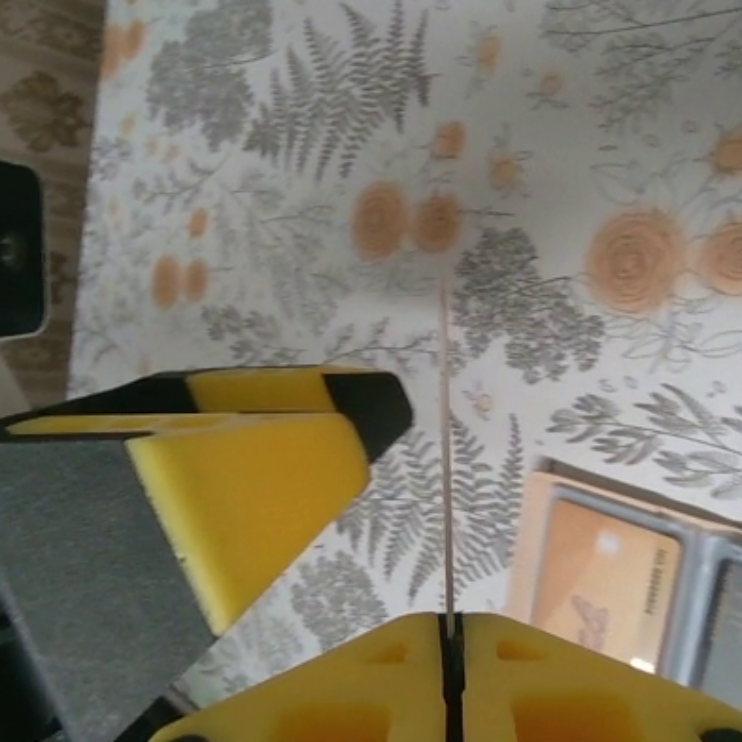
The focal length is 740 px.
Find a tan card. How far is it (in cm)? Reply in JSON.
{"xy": [603, 590], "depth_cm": 28.2}
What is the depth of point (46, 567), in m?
0.119
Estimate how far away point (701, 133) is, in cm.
27.2
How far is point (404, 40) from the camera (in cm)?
37.3
